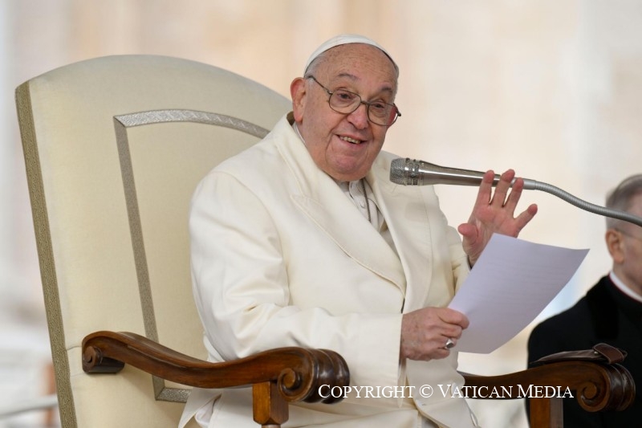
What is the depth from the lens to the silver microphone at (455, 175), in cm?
459.0
